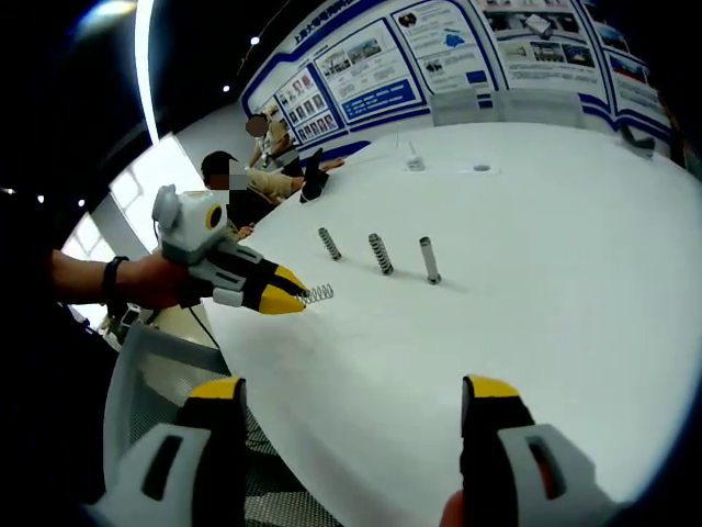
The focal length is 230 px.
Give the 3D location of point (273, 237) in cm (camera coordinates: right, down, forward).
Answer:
(-22.1, -9.2, 59.3)

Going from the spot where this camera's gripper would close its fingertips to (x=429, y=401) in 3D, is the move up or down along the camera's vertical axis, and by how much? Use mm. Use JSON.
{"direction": "down", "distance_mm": 45}

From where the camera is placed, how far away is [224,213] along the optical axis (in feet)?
0.717

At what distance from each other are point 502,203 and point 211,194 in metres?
0.401

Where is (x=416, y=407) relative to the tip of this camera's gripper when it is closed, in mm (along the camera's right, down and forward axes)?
(46, 51, 37)

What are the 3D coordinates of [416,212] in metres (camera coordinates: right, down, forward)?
(0.107, -0.104, 0.386)

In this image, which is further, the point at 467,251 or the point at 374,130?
the point at 374,130

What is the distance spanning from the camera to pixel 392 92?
1853 mm

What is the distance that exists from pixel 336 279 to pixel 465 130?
0.835 m

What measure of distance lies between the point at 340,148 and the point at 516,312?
10.915ft

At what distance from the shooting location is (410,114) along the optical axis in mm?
1955

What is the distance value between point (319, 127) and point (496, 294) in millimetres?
3463

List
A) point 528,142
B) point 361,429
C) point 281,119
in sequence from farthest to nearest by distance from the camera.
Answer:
point 281,119 > point 528,142 > point 361,429

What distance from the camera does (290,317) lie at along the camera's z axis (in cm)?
31.6

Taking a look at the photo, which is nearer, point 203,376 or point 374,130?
point 203,376

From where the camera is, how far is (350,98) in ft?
7.178

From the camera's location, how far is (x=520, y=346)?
157 mm

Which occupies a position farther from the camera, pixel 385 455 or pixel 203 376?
pixel 203 376

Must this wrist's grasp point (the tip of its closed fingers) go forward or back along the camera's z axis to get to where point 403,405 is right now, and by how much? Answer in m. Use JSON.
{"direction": "forward", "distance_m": 0.043}

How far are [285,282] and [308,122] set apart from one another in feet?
11.581

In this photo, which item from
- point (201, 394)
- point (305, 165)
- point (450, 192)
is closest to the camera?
point (201, 394)

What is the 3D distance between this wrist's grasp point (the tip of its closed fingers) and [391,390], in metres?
0.078

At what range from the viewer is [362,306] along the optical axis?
0.906ft

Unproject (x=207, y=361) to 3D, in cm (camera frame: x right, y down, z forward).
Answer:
(-24.3, 14.8, 30.4)

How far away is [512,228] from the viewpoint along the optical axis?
0.851 ft

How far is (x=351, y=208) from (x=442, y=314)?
1.183ft

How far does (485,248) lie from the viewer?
25.8cm
